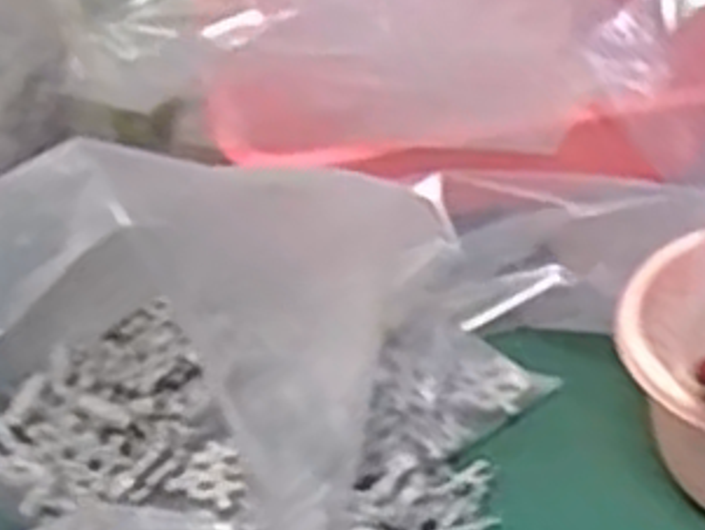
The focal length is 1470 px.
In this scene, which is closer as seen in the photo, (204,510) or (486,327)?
(204,510)

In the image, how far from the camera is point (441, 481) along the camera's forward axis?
0.655 meters

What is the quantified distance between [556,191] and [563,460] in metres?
0.139

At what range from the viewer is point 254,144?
80.3cm

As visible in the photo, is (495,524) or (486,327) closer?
(495,524)

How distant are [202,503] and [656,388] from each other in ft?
0.642

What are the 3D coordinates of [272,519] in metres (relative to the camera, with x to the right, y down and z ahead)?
(-0.032, 0.104, 0.597)

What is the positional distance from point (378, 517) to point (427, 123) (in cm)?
27.0

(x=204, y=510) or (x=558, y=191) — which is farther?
(x=558, y=191)

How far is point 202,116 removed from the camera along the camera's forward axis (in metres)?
0.766

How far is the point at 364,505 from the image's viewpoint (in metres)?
0.639

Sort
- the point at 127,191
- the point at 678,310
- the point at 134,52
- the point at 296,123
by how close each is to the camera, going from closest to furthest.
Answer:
1. the point at 127,191
2. the point at 678,310
3. the point at 134,52
4. the point at 296,123

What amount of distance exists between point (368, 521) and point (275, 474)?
1.97 inches

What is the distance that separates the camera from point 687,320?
62.7cm

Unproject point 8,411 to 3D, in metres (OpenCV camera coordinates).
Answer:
(-0.155, 0.066, 0.664)

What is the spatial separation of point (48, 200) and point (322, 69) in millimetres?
287

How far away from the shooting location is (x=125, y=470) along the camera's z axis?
64.6 cm

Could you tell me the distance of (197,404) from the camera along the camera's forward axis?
65.8 cm

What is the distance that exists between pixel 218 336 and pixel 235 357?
0.043ft

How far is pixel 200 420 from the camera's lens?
25.68 inches

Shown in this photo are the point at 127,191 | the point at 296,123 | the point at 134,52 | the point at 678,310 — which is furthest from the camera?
the point at 296,123

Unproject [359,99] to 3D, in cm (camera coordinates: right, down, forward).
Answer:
(0.4, -8.8, 79.8)

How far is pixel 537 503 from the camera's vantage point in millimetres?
658
